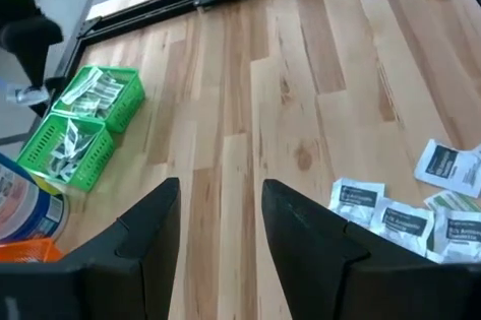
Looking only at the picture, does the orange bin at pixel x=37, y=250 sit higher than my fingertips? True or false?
False.
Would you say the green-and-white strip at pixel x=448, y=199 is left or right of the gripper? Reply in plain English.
Measured against the claw, the green-and-white strip at pixel x=448, y=199 lies right.
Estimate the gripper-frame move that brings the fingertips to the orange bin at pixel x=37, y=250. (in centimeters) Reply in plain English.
Using the gripper's own axes, the move from the fingertips to the orange bin at pixel x=37, y=250 is 22.9 centimeters to the left, 24.0 centimeters down and 27.2 centimeters forward.
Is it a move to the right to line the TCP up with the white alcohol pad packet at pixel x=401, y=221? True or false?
True
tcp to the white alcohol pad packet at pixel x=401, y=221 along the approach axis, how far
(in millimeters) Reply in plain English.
The axial distance from the jaws to the white alcohol pad packet at pixel x=401, y=221 is 185 millimeters.
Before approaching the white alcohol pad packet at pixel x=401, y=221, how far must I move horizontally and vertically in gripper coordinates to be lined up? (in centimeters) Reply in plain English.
The in-plane displacement from the gripper axis to the white alcohol pad packet at pixel x=401, y=221 amounts to 19.6 centimeters to the right and 13.4 centimeters down.
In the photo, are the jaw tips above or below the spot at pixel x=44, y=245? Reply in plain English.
In the photo, the jaw tips are above the spot at pixel x=44, y=245.
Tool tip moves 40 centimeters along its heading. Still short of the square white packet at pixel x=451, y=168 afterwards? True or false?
False
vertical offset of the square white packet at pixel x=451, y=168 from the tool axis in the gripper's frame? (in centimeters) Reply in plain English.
In the gripper's own frame, the vertical correction needed to align with the square white packet at pixel x=451, y=168 is 8.7 centimeters down.
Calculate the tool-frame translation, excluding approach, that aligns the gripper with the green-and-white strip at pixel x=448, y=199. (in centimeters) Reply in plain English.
In the gripper's own frame, pointing the fingers straight at the green-and-white strip at pixel x=448, y=199 calls for a shift of 24.1 centimeters to the right and 11.1 centimeters down.
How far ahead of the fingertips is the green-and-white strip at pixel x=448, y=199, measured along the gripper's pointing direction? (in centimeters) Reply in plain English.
The along-axis distance from the fingertips to the green-and-white strip at pixel x=448, y=199 works out to 18.9 centimeters.
